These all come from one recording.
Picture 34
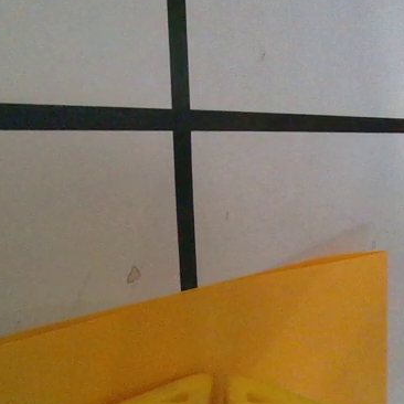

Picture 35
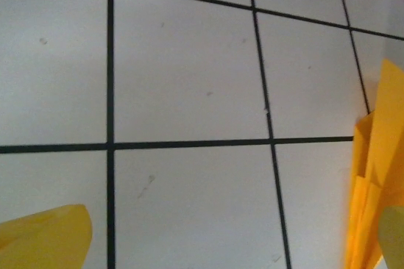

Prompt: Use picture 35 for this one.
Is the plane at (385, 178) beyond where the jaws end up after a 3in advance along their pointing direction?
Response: yes

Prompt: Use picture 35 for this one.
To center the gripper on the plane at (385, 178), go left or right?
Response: Right, judging by the image.

